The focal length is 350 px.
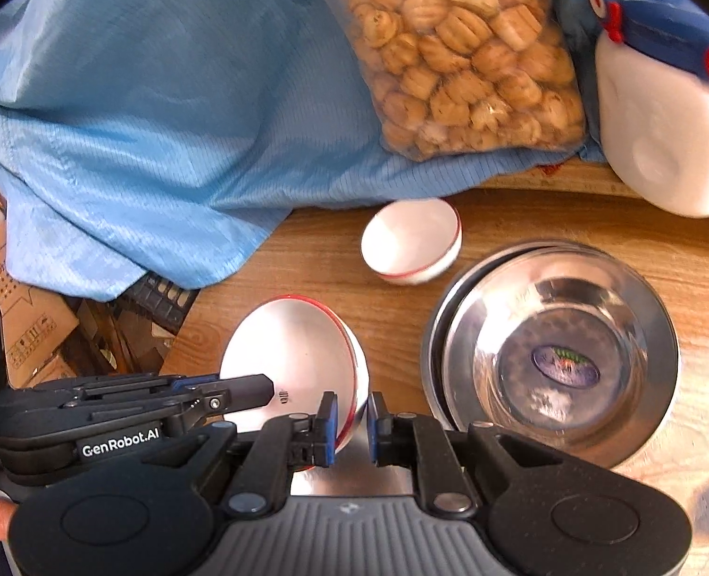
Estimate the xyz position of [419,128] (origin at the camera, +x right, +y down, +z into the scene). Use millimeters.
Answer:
(48, -119, 237)

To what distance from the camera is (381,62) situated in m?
0.205

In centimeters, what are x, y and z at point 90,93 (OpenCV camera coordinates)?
(-27.2, -21.3, 24.4)

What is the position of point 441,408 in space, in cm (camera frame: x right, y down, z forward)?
(5.4, 7.3, 20.1)

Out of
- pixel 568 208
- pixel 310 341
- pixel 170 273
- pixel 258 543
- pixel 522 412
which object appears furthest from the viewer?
pixel 170 273

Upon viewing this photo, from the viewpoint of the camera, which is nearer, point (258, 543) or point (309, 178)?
point (258, 543)

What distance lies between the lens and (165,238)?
0.373m

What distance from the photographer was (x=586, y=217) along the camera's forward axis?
0.825 ft

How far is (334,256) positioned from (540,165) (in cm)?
22.1

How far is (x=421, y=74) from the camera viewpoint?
0.196 m

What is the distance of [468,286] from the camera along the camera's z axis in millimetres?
243

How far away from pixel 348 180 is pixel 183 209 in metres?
0.240

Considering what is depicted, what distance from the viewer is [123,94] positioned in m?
0.267

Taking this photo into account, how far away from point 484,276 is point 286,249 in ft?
0.803

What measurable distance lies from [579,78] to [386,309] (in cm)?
24.5

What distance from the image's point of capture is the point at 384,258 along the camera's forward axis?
0.977 feet

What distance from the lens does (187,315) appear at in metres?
0.437

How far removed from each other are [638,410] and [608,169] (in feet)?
0.528

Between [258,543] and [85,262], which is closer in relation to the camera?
[258,543]

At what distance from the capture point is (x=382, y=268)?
0.290 m

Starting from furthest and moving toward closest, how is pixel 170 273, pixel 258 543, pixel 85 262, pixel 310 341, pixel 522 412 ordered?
pixel 170 273 > pixel 85 262 > pixel 522 412 > pixel 310 341 > pixel 258 543

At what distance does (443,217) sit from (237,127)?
24.7 cm

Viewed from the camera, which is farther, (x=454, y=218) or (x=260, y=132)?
(x=260, y=132)
